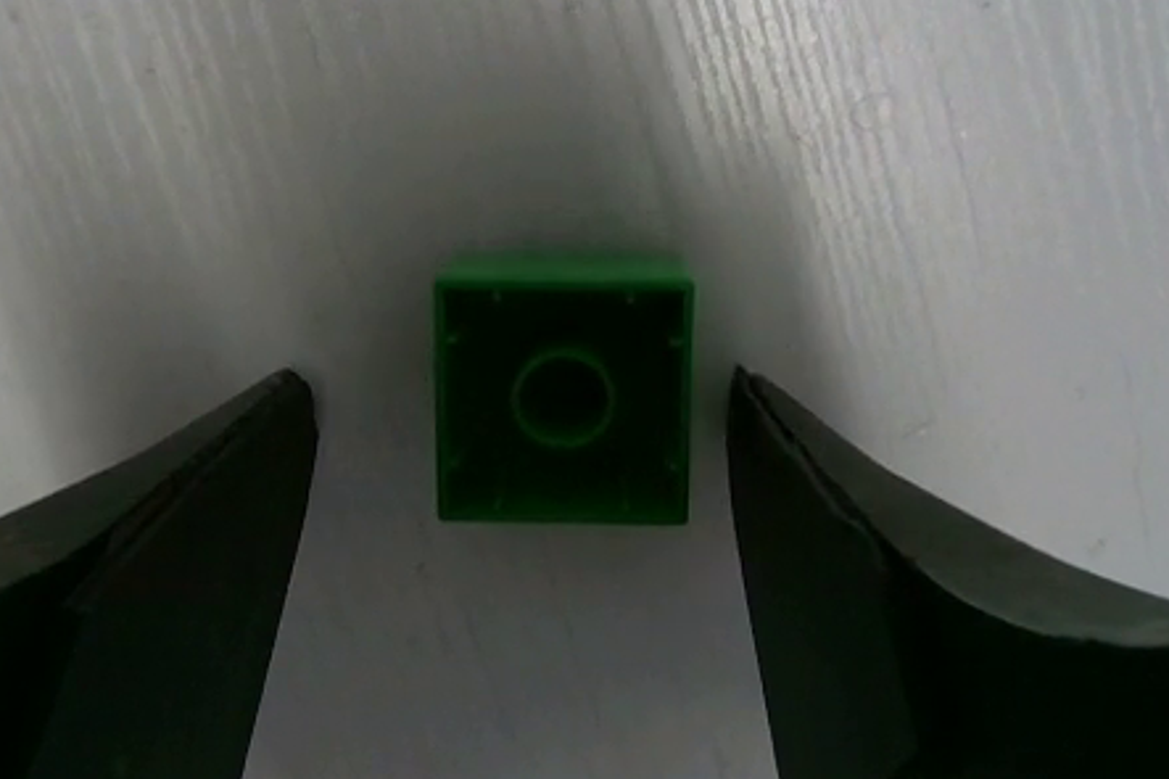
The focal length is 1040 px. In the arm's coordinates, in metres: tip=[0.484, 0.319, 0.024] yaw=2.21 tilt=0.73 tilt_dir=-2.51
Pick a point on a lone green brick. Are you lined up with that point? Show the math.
Lone green brick: pixel (563, 389)
Where the gripper would land, going straight down: (519, 397)
Offset right in the image ≈ 0.007 m
Offset up in the image ≈ 0.006 m
Image right, in the arm's axes = (cos(yaw), sin(yaw)) = (cos(2.21), sin(2.21)) = (-0.597, 0.803)
Image up, in the arm's axes = (-sin(yaw), cos(yaw)) = (-0.803, -0.597)
Move = offset right × image right + offset up × image up = 0.007 × (-0.597, 0.803) + 0.006 × (-0.803, -0.597) = (-0.009, 0.002) m
Goal = tip + move = (0.484, 0.319) + (-0.009, 0.002) = (0.475, 0.321) m
Distance to move = √((-0.009)² + 0.002²) = 0.009 m
Lined up (within 0.02 m)? 0.009 < 0.02, so yes
